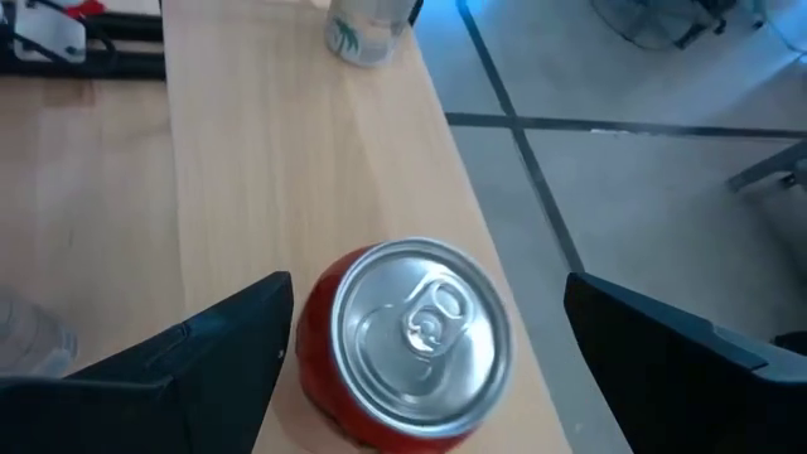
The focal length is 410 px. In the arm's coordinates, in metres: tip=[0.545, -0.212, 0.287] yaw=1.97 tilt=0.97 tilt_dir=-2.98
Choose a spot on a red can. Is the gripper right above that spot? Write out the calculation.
Red can: pixel (410, 347)
Where the gripper would land: (404, 327)
Gap right in the picture: about 0.003 m
Gap up in the picture: about -0.007 m
Picture right, in the arm's axes = (cos(yaw), sin(yaw)) = (cos(1.97), sin(1.97)) = (-0.389, 0.921)
Picture up, in the arm's axes = (-sin(yaw), cos(yaw)) = (-0.921, -0.389)
Move = gap right * picture right + gap up * picture up = 0.003 * (-0.389, 0.921) + (-0.007) * (-0.921, -0.389) = (0.005, 0.005) m
Target = tip + move = (0.545, -0.212) + (0.005, 0.005) = (0.550, -0.207) m
Length of the move = sqrt(0.005^2 + 0.005^2) = 0.007 m
Lined up (within 0.02 m)? 0.007 < 0.02, so yes
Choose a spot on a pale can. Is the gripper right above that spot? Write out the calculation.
Pale can: pixel (366, 29)
Where the gripper would land: (404, 327)
Gap right in the picture: about -0.013 m
Gap up in the picture: about 0.225 m
Picture right, in the arm's axes = (cos(yaw), sin(yaw)) = (cos(1.97), sin(1.97)) = (-0.389, 0.921)
Picture up, in the arm's axes = (-sin(yaw), cos(yaw)) = (-0.921, -0.389)
Move = gap right * picture right + gap up * picture up = -0.013 * (-0.389, 0.921) + 0.225 * (-0.921, -0.389) = (-0.202, -0.099) m
Target = tip + move = (0.545, -0.212) + (-0.202, -0.099) = (0.343, -0.311) m
Length of the move = sqrt((-0.202)^2 + (-0.099)^2) = 0.225 m
Lined up (within 0.02 m)? 0.225 >= 0.02, so no
